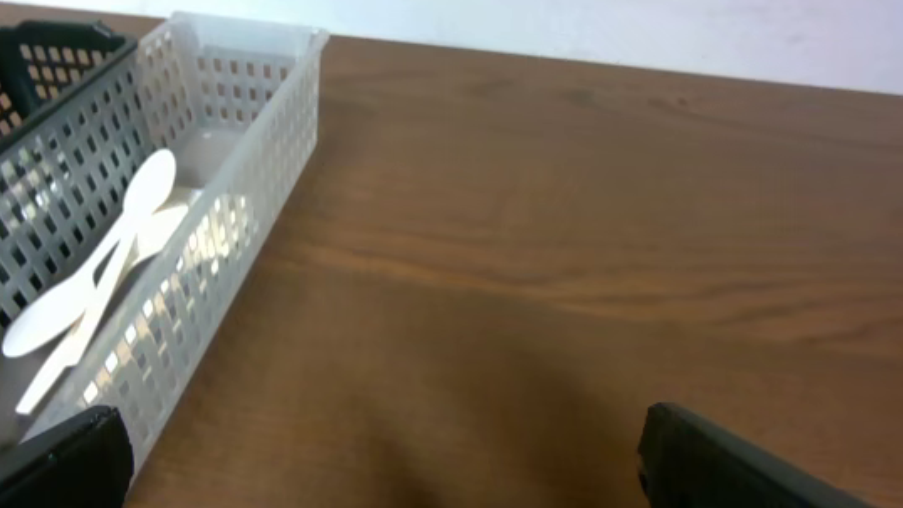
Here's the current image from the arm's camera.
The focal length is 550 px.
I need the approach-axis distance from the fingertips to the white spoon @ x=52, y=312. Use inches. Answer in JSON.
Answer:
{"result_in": 7.2}
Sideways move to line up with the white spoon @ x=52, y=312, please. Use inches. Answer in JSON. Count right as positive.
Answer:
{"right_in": -7.0}
